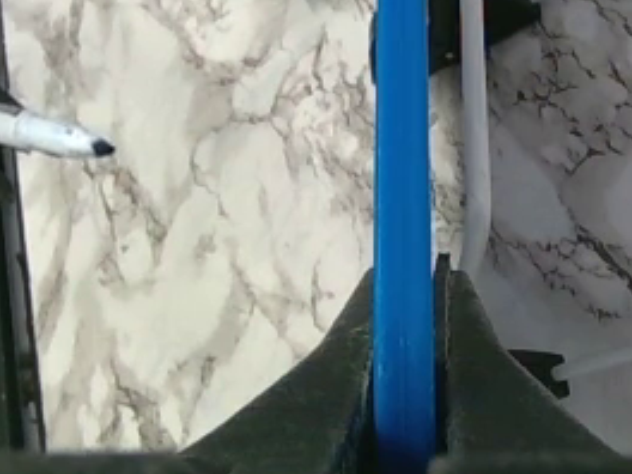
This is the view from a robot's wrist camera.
Say which is nearer to the lens: the surface at 75,166 or the surface at 592,1. Answer in a sentence.
=> The surface at 75,166 and the surface at 592,1 differ in depth, and the closer of them is the surface at 592,1.
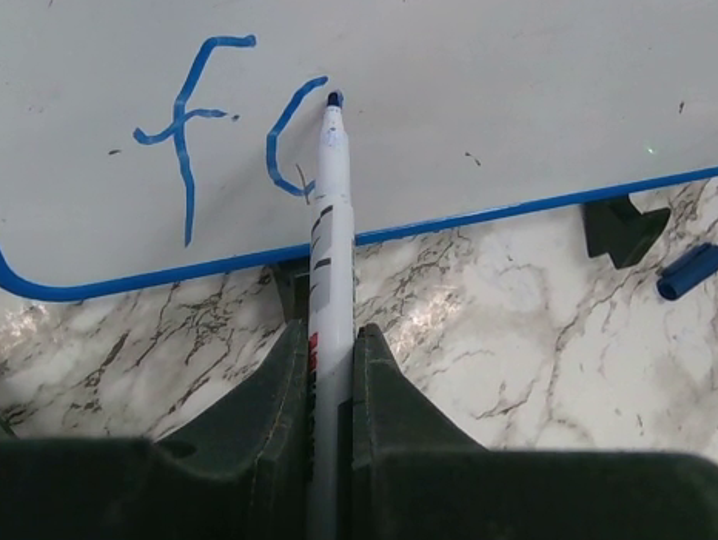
Say which is nearer to the lens: the surface at 204,195 or the surface at 254,517. Answer in a sentence.
=> The surface at 204,195 and the surface at 254,517 differ in depth, and the closer of them is the surface at 254,517.
